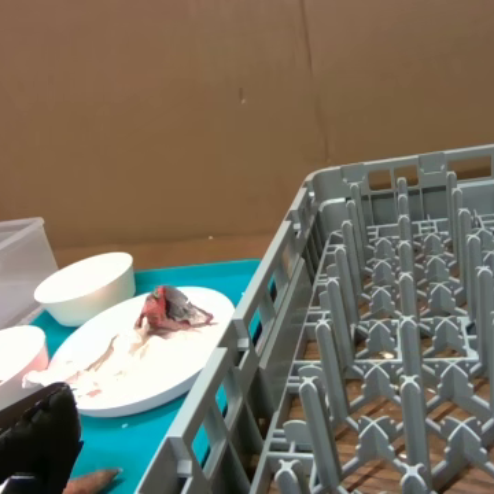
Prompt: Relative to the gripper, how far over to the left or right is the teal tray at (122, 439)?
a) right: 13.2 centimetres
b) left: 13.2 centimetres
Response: b

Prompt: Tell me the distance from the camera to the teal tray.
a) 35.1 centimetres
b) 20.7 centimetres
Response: a

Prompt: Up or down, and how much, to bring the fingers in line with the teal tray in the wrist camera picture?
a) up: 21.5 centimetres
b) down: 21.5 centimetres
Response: b

